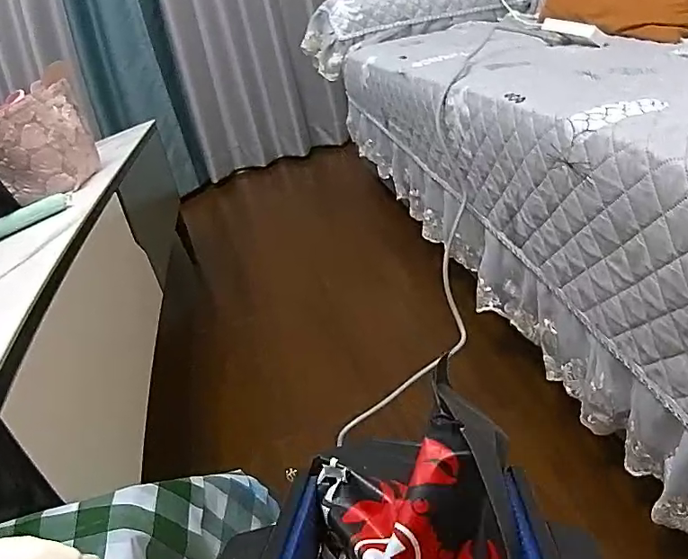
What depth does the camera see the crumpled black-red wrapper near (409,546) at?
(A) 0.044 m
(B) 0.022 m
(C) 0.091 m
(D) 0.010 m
(C) 0.091 m
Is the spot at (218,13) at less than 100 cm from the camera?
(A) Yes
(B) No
(B) No
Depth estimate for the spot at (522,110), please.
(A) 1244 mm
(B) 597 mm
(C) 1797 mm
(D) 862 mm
(B) 597 mm
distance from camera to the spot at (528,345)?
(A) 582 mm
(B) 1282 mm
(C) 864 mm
(C) 864 mm
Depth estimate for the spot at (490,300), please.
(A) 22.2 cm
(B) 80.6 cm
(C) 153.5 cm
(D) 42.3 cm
(B) 80.6 cm
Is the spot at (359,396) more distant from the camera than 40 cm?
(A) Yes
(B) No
(A) Yes
